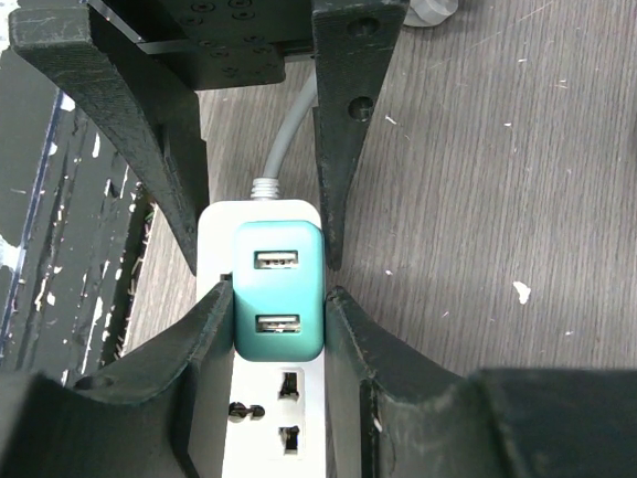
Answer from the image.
Find the real distance, not the image one, between the spot at (x=65, y=295) and the spot at (x=519, y=186). Use millimeters. No need to be exact. Return JSON.
Answer:
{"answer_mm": 242}
Can you tell me whether the spot at (x=191, y=184) or the spot at (x=65, y=295) is closer to the camera? Return JSON.
Answer:
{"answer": "spot at (x=191, y=184)"}
Which is closest to the camera between the spot at (x=174, y=67) and the spot at (x=381, y=169)? Return JSON.
Answer:
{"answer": "spot at (x=174, y=67)"}
The spot at (x=425, y=361) or the spot at (x=519, y=186), which one's closer? Return JSON.
Answer:
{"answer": "spot at (x=425, y=361)"}
